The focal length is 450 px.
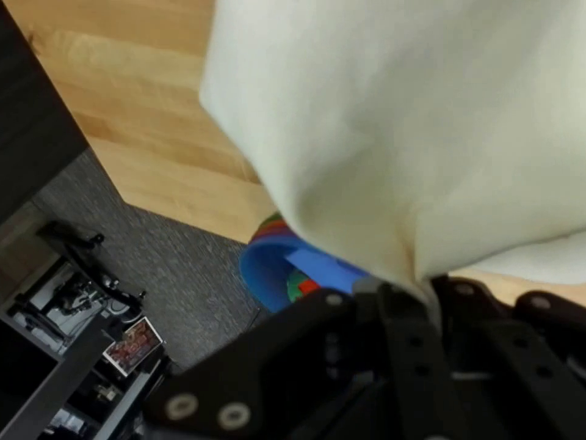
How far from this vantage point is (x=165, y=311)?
4717 mm

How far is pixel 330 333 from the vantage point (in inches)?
4.36

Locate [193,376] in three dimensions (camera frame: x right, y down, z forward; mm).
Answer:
(-20, 31, 92)

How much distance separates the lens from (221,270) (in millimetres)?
3206

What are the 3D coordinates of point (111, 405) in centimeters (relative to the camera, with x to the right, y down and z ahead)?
(-211.8, 217.7, 542.8)

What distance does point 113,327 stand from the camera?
4.922 metres

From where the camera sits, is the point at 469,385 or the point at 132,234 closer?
the point at 469,385

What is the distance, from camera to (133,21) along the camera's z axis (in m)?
0.283

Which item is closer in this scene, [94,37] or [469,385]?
[469,385]

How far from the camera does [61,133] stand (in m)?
0.658

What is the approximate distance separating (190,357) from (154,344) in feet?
1.504

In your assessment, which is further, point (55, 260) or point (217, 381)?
point (55, 260)

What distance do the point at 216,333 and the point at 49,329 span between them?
1.491 metres

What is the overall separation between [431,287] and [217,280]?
132.39 inches

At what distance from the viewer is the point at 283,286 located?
31.7cm

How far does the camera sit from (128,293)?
4.838m

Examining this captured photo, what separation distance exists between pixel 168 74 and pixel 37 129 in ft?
1.362
